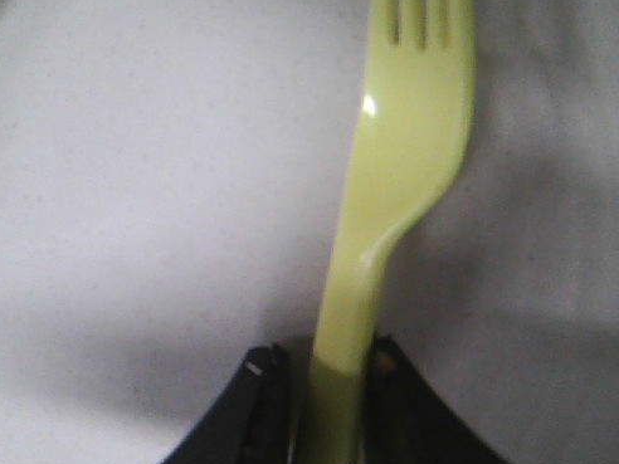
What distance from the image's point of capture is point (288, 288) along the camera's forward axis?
12.8 cm

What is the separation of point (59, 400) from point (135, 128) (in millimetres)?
61

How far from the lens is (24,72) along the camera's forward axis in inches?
4.75

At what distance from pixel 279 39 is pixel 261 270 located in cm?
4.6

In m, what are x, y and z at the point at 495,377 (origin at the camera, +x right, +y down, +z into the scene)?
(0.037, 0.029, 0.126)

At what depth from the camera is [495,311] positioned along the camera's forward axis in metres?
0.123

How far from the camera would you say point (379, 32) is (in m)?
0.110

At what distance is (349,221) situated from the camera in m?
0.114

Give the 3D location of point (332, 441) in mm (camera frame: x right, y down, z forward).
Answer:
(4, 38, 112)

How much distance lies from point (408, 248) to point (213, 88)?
0.160ft

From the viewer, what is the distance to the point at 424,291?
122 mm

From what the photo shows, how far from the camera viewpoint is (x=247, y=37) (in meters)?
0.118

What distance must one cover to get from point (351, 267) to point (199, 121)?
0.042 m

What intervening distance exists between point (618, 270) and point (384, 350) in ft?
0.164

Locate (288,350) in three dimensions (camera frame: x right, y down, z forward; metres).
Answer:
(-0.004, 0.025, 0.130)

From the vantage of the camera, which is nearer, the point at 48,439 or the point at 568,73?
the point at 568,73

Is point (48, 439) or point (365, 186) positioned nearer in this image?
point (365, 186)

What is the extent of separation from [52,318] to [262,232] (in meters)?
0.048

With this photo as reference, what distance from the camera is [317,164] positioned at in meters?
0.122

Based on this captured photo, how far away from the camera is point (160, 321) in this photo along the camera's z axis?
131mm

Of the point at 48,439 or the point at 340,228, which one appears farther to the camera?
the point at 48,439
